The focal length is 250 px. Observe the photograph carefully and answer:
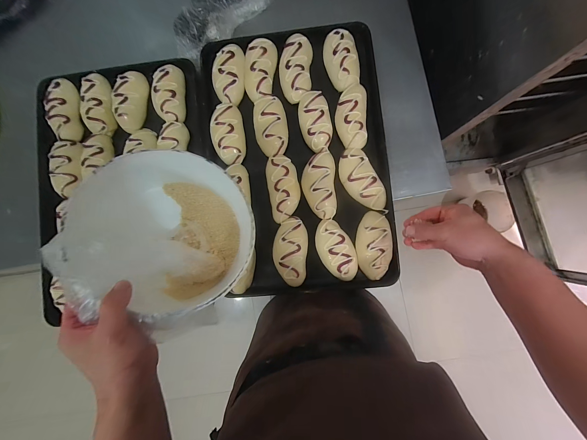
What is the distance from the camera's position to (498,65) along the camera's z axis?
0.489m

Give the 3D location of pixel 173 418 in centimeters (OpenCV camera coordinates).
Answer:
(-15.9, 26.2, 32.8)

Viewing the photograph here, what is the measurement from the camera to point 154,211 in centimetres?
36.0

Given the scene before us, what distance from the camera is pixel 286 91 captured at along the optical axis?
576 mm

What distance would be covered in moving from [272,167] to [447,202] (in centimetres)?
114.6

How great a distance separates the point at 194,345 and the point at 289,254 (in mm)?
243

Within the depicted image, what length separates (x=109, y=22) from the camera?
0.659 meters

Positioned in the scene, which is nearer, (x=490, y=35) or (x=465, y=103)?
(x=490, y=35)

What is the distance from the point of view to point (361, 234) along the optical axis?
53.5 centimetres

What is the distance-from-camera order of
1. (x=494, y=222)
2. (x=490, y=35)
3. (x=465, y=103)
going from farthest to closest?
1. (x=494, y=222)
2. (x=465, y=103)
3. (x=490, y=35)

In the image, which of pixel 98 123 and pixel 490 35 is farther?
pixel 98 123

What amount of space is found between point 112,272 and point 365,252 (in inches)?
16.97

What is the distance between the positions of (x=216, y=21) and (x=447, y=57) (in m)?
0.579

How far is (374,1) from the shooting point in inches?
24.62

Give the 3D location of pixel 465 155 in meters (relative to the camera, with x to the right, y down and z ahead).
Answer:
(0.781, -0.293, 1.130)

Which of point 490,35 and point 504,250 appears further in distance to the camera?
point 490,35

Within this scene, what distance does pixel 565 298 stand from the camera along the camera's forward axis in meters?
0.285

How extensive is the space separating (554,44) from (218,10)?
643 mm

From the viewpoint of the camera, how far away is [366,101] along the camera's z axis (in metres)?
0.569

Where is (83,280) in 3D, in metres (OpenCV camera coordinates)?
(-0.207, 0.060, 0.245)

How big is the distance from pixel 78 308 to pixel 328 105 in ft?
1.830

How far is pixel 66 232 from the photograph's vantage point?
25.0 cm

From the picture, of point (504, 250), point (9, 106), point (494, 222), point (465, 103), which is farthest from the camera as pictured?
point (494, 222)
